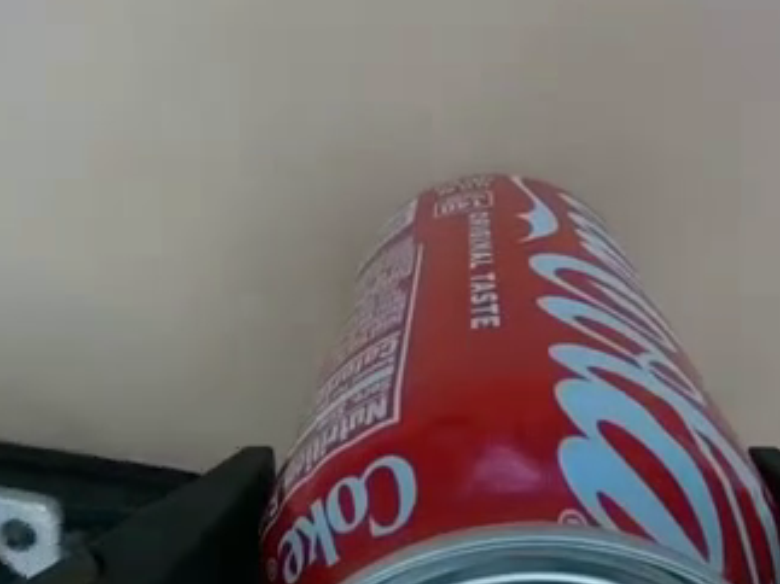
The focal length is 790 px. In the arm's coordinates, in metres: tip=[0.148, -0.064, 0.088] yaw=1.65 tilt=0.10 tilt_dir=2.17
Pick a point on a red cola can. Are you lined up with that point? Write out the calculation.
Red cola can: pixel (520, 510)
Where the gripper would land: (512, 486)
Error right in the picture ≈ -0.005 m
Error up in the picture ≈ 0.014 m, after correcting for the viewing angle (in raw pixels, the point is below the landing spot)
Picture right, in the arm's axes = (cos(yaw), sin(yaw)) = (cos(1.65), sin(1.65)) = (-0.079, 0.997)
Picture up, in the arm's axes = (-sin(yaw), cos(yaw)) = (-0.997, -0.079)
Move = error right * picture right + error up * picture up = -0.005 * (-0.079, 0.997) + 0.014 * (-0.997, -0.079) = (-0.014, -0.006) m
Goal = tip + move = (0.148, -0.064) + (-0.014, -0.006) = (0.134, -0.070) m
Length of the move = sqrt((-0.014)^2 + (-0.006)^2) = 0.015 m
Lined up (within 0.02 m)? 0.015 < 0.02, so yes
